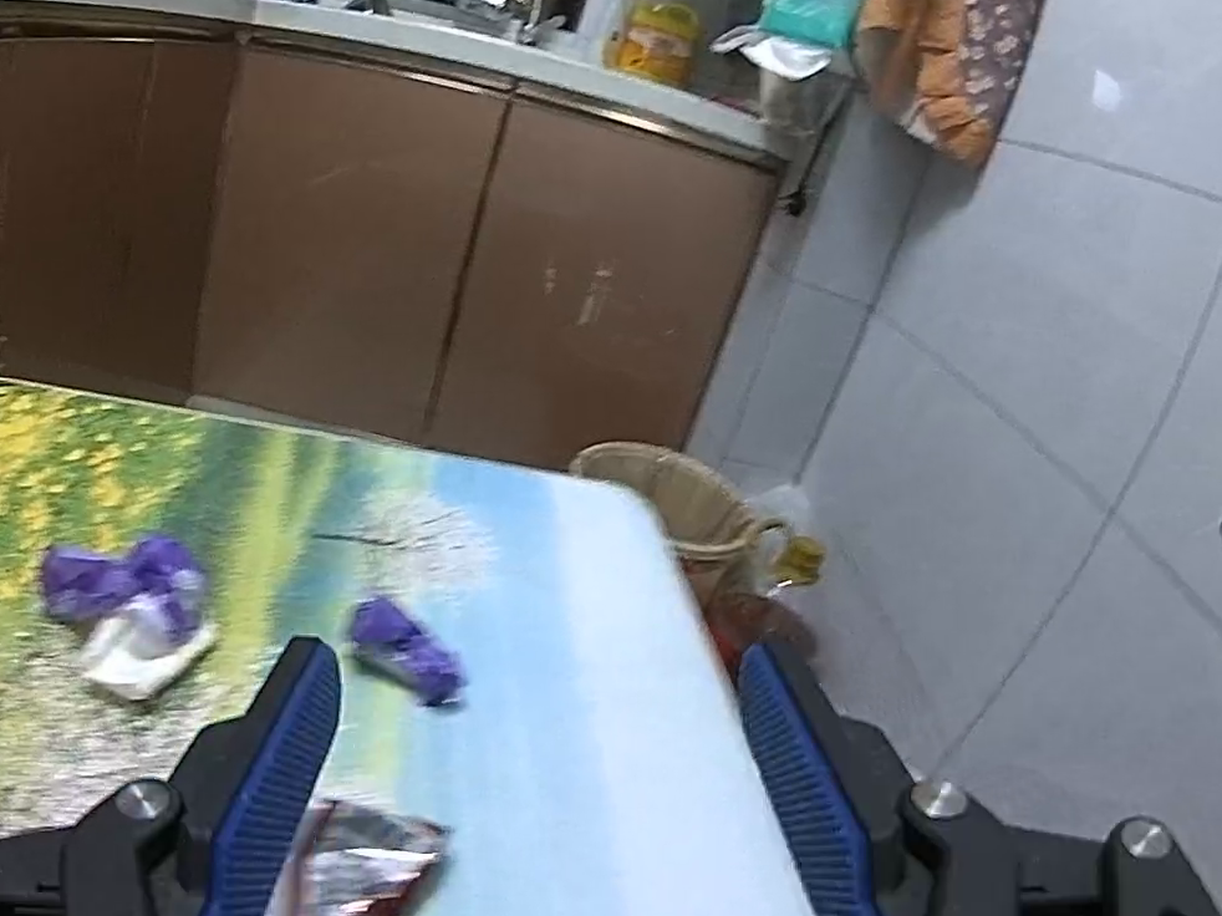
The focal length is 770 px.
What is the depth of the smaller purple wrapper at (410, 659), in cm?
39.9
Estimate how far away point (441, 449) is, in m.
1.378
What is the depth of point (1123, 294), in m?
0.562
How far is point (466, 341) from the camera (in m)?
1.286
